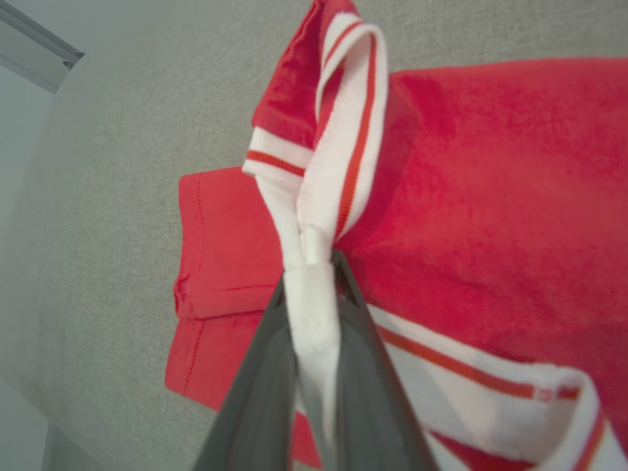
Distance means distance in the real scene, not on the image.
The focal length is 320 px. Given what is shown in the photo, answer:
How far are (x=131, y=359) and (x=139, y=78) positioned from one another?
0.28m

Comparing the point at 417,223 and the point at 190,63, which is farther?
the point at 190,63

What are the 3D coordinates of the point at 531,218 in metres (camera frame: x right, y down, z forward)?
(0.067, -0.005, 0.100)

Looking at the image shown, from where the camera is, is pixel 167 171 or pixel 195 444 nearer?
pixel 195 444

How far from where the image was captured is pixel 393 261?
12.0 centimetres

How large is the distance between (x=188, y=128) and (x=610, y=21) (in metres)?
0.25

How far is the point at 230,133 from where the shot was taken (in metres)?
0.22

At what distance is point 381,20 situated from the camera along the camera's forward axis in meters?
0.18

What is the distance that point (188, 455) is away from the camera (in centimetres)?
16.5

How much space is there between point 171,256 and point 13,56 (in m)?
0.97

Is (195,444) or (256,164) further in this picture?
(195,444)

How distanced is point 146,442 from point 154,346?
5.7cm

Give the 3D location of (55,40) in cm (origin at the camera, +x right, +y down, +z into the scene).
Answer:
(-67.8, -51.5, 79.1)

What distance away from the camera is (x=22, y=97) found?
29.13 inches

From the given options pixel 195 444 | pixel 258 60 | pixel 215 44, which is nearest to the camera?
pixel 195 444

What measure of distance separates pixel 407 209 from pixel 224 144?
148mm

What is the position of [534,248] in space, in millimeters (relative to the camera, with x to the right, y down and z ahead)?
(66, 4, 97)

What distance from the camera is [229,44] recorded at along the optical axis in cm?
25.0

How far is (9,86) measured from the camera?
28.39 inches

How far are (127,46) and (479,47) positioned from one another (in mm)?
400

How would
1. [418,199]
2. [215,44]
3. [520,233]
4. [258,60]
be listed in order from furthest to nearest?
[215,44] → [258,60] → [418,199] → [520,233]

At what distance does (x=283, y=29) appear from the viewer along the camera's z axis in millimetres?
220

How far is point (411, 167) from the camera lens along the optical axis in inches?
4.98
